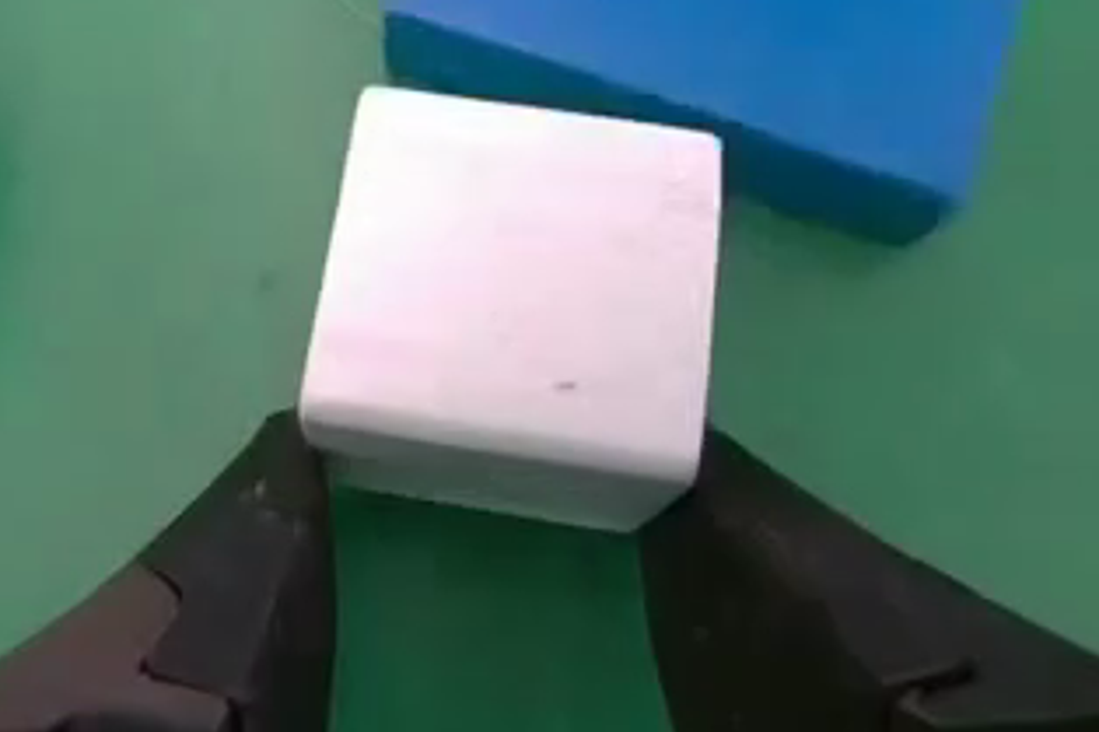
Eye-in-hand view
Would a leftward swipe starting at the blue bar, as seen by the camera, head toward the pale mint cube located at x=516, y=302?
Yes

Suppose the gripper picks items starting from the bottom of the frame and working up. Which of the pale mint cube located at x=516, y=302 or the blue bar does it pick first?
The pale mint cube

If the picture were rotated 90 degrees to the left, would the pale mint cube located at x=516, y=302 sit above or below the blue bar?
Below

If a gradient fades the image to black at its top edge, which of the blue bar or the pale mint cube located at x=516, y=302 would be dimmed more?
The blue bar

